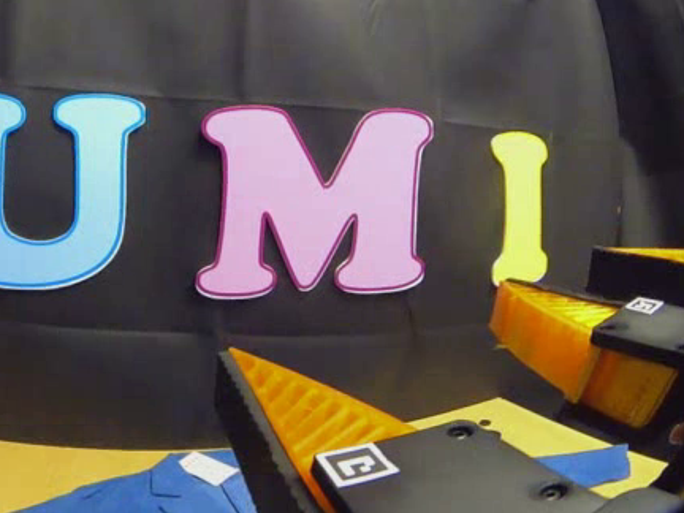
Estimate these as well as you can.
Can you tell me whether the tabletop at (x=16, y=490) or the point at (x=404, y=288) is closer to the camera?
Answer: The tabletop at (x=16, y=490)
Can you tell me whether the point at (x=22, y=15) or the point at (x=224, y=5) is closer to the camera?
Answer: The point at (x=22, y=15)
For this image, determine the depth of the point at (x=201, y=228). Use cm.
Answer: 68.7 cm
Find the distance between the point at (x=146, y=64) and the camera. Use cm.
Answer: 60.4 cm
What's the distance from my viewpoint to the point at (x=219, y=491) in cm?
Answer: 60.2 cm
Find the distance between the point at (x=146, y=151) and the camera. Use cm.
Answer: 63.1 cm
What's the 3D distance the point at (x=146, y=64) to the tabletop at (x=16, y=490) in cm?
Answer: 70.1 cm
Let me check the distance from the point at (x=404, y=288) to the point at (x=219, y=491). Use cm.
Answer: 43.9 cm
